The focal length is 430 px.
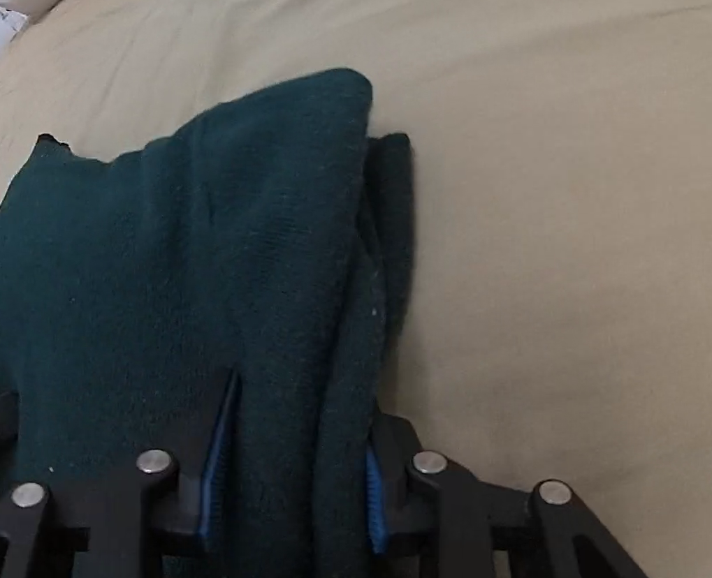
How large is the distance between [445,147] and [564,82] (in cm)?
6.6

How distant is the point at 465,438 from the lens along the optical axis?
11.9 cm

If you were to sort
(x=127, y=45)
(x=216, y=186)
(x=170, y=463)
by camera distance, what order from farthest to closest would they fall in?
(x=127, y=45) > (x=216, y=186) > (x=170, y=463)

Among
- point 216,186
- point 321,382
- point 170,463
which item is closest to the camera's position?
point 170,463

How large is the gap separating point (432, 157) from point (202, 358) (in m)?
0.11

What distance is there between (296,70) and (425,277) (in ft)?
0.49

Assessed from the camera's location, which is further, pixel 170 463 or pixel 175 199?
pixel 175 199

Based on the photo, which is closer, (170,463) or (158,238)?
(170,463)

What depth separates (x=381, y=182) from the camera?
0.15 m

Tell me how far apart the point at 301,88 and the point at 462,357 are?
11.6 cm

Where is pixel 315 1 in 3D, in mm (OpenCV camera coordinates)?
(-21, -202, 251)

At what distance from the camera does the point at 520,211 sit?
0.463 feet

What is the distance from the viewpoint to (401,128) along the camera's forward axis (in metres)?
0.17

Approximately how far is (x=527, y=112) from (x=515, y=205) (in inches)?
1.85

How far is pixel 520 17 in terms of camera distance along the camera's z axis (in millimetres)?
180

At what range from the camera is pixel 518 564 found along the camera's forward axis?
65mm

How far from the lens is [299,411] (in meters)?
0.10

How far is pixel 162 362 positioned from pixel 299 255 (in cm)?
5.7

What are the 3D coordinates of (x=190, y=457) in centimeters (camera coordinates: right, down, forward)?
(-3.1, 3.4, 7.5)

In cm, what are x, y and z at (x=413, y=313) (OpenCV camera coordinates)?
(1.9, 0.8, 14.0)

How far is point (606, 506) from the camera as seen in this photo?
96mm

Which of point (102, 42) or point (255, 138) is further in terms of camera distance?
point (102, 42)

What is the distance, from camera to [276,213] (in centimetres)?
12.9
